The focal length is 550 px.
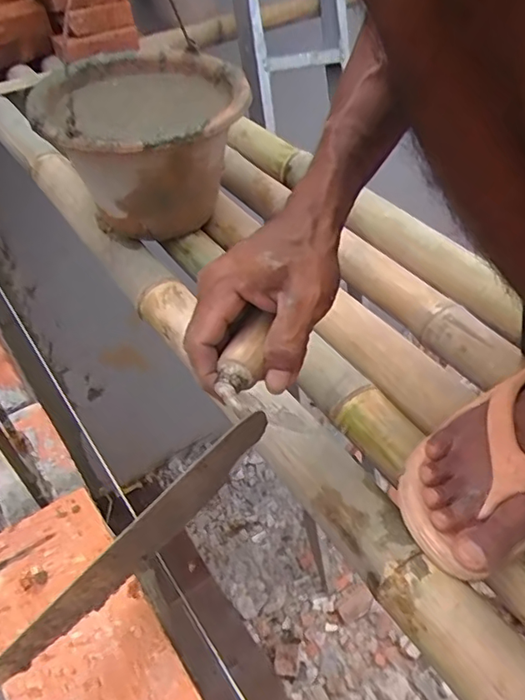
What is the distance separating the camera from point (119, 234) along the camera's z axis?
0.71 metres

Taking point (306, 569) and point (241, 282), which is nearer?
point (241, 282)

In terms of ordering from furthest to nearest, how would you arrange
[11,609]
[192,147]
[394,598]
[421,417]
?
[192,147] → [421,417] → [394,598] → [11,609]

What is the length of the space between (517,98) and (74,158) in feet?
1.62

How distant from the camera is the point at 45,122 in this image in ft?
1.88

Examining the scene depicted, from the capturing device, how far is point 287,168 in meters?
0.81

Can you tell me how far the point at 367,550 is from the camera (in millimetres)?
434

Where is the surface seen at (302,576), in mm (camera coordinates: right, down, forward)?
(176, 987, 2397)

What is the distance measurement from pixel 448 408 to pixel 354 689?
2.01 metres

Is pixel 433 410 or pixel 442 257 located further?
pixel 442 257

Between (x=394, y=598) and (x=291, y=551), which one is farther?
(x=291, y=551)

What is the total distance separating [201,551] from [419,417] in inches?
84.92

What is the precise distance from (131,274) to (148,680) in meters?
0.48

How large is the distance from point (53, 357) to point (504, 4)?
2084mm

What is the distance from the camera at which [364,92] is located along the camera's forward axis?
0.37 m

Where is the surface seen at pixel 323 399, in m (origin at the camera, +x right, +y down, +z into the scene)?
(0.061, 0.050, 0.550)

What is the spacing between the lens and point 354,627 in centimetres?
226.5

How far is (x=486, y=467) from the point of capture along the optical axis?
43.7cm

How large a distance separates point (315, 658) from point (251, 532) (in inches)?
23.08

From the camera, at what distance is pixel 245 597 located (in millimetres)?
2315

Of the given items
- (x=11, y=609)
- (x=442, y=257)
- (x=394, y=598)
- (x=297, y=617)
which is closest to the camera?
(x=11, y=609)

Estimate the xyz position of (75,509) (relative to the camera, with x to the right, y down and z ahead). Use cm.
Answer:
(-11.3, 9.7, 33.3)

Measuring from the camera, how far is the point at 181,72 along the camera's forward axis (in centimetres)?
71.7
